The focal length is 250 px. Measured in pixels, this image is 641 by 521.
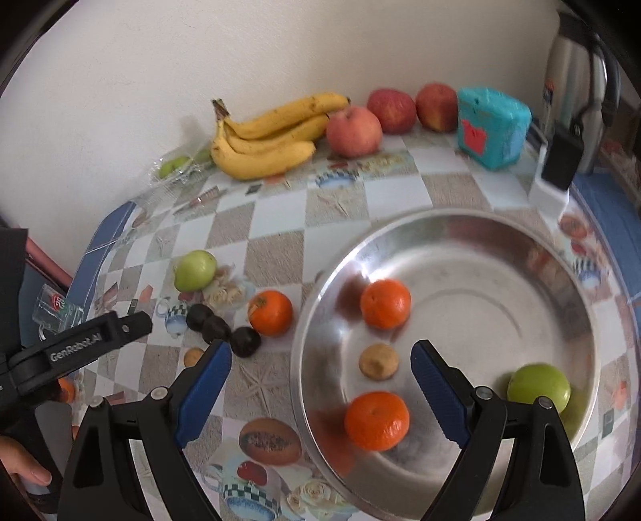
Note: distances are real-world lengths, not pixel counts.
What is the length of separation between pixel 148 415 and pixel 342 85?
0.46 metres

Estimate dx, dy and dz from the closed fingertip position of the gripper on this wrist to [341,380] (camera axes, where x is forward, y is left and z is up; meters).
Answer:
(0.035, -0.015, -0.039)

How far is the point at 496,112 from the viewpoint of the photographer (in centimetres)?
16.5

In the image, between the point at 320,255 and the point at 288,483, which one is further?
the point at 320,255

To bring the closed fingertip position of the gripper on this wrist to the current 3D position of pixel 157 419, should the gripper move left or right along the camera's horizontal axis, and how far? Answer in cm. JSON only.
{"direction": "left", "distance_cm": 5.1}

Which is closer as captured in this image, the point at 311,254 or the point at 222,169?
the point at 311,254

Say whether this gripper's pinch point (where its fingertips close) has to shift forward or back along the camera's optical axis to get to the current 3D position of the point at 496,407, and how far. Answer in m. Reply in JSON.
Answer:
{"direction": "back", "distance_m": 0.072}

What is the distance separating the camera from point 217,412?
17.7 cm

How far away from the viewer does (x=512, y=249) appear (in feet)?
0.53

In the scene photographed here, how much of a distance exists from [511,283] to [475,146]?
18.1cm

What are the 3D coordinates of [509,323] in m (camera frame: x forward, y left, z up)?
(0.149, -0.151, -0.038)

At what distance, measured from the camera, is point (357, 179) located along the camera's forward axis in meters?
0.27

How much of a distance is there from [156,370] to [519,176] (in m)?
0.49

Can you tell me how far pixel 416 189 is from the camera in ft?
0.78

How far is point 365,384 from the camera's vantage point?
162 mm

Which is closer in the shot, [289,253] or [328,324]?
[328,324]

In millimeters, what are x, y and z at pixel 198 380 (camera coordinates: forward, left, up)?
(78, 45, -39)

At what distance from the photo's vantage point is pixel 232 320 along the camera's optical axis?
0.728ft

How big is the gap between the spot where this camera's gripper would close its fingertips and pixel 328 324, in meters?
0.04

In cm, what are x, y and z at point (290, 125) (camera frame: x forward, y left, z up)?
(31.8, 4.3, 22.6)

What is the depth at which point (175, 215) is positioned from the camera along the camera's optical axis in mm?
354

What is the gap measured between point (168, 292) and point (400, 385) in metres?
0.28

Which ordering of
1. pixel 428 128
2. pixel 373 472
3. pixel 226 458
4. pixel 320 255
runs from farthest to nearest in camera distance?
pixel 428 128 → pixel 320 255 → pixel 226 458 → pixel 373 472

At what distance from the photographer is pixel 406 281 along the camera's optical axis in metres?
0.19

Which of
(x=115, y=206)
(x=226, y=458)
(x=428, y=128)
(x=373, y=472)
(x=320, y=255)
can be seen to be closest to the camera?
(x=373, y=472)

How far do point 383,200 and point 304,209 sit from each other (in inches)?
3.42

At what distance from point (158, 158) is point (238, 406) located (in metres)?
0.54
